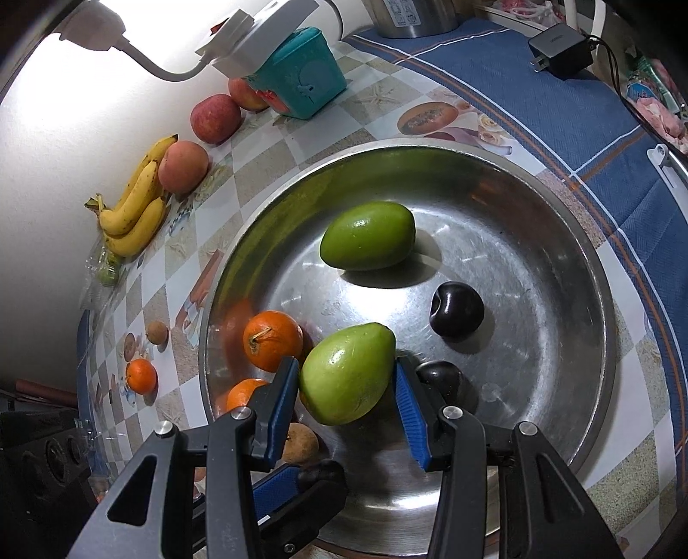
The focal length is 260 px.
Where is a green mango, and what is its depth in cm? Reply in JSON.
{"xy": [368, 234], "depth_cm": 12.7}
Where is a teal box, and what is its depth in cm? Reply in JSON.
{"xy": [301, 82], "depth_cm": 18.5}
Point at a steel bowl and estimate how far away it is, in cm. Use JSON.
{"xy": [559, 207], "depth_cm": 8.7}
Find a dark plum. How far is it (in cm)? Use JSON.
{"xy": [457, 312], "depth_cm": 11.0}
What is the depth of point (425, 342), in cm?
13.4
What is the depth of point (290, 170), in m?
0.21
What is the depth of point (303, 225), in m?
0.17
